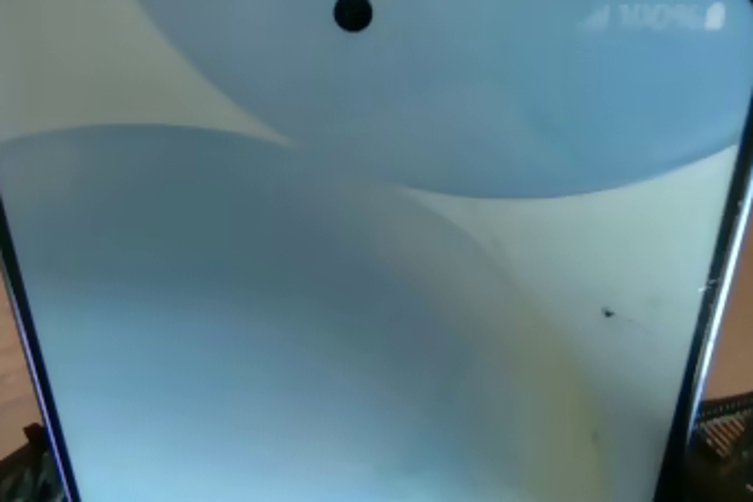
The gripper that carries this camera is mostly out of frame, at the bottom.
left-right and up-down from the gripper axis to the phone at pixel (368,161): Right by 0.0 cm, then up by 4.8 cm
